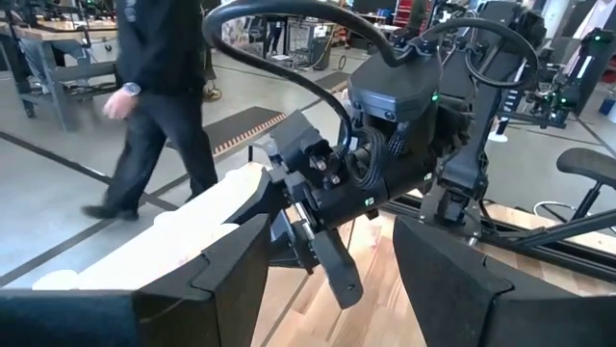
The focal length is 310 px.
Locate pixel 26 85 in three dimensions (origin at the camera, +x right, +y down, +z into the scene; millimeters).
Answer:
(-2749, -880, 2992)

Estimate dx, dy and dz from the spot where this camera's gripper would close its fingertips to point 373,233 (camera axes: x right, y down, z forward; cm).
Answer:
(12.0, 9.8, 52.7)

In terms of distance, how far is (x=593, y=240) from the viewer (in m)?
0.66

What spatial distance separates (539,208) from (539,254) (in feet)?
7.05

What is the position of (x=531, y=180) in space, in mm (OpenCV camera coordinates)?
(1927, 40, 2682)

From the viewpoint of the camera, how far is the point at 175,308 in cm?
4.3

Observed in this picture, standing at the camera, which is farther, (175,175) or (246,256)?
(175,175)

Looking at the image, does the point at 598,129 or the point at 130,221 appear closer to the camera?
the point at 130,221

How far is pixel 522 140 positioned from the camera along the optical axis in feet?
11.71

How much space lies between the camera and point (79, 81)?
3311mm

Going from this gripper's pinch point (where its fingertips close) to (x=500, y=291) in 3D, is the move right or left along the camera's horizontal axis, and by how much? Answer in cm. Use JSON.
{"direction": "right", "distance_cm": 2.6}

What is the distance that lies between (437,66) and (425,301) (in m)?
0.17

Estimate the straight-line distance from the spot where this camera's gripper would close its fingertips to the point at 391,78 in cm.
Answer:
13.8

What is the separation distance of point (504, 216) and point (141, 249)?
0.71 meters

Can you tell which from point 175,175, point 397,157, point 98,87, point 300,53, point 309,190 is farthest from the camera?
point 300,53

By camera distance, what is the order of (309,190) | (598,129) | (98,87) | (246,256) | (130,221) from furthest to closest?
1. (598,129)
2. (98,87)
3. (130,221)
4. (309,190)
5. (246,256)

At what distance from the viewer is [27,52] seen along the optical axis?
2796 mm

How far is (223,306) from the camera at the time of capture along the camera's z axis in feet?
0.20

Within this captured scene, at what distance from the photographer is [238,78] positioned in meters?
5.05

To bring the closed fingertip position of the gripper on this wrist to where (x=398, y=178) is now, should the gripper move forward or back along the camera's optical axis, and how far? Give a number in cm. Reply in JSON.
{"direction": "forward", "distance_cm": 13.3}

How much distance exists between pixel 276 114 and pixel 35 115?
96.47 inches

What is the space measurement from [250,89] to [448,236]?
4.74 metres

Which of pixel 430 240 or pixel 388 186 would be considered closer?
pixel 430 240

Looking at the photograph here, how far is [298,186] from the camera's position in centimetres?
25.4

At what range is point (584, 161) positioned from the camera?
68.69 inches

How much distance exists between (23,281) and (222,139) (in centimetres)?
185.4

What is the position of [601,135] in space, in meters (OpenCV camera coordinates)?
(3.602, -0.503, 3.817)
